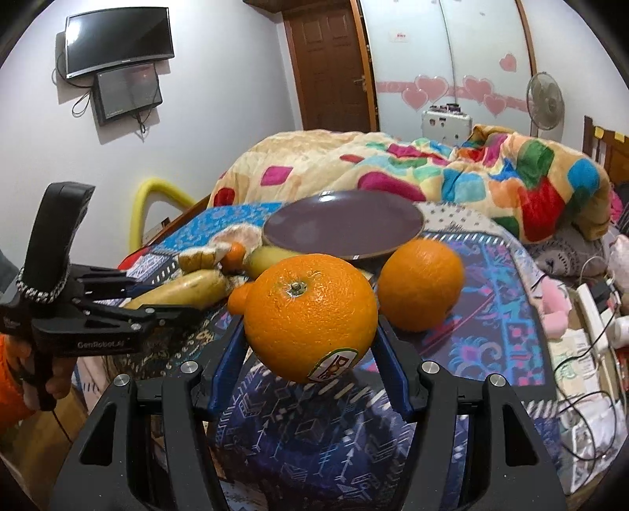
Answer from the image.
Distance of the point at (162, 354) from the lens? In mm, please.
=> Approx. 169 millimetres.
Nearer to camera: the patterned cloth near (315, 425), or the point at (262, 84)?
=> The patterned cloth near (315, 425).
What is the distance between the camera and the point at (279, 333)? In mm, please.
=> Approx. 87 millimetres.
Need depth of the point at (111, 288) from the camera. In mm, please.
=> Approx. 166 millimetres.
